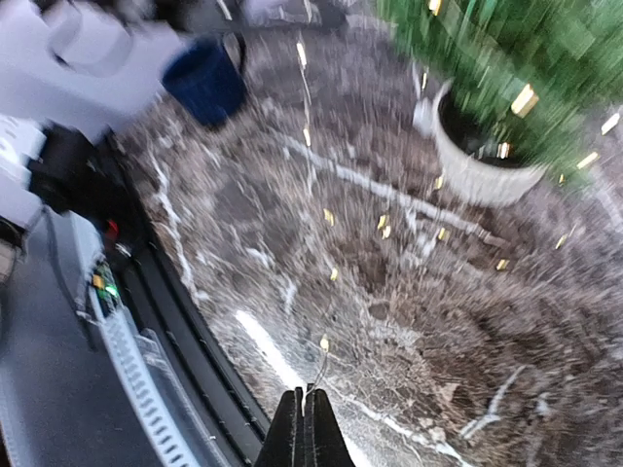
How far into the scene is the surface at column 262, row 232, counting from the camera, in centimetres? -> In camera coordinates, the surface at column 262, row 232 has a depth of 32.1 cm.
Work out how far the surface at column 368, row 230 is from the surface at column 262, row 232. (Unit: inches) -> Measured point to point, the surface at column 368, row 230 and the surface at column 262, row 232 are 4.0 in apart.
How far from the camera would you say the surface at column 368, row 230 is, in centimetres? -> The z-distance from the camera to the surface at column 368, row 230 is 28.6 cm.
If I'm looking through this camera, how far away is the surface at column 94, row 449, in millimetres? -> Looking through the camera, the surface at column 94, row 449 is about 281 mm away.
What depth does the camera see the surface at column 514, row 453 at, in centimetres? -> Along the camera's viewing axis, the surface at column 514, row 453 is 17.5 cm out.
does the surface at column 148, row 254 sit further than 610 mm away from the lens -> no
